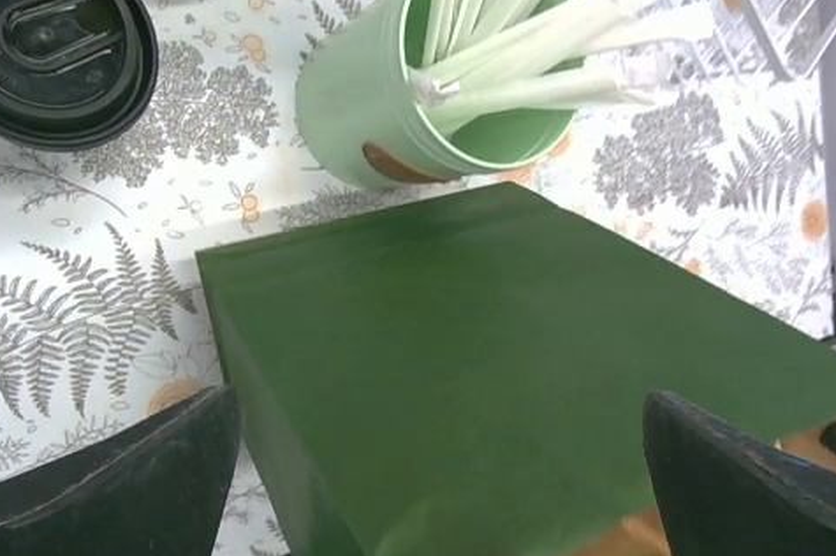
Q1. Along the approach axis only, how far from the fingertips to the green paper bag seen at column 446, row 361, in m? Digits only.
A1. 0.081

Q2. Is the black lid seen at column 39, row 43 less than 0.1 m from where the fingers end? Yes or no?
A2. No.

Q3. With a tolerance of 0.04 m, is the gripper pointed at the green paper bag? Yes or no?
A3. No.

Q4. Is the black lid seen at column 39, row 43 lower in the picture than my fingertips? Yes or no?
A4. No.

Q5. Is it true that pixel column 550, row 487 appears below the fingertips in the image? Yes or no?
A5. Yes.

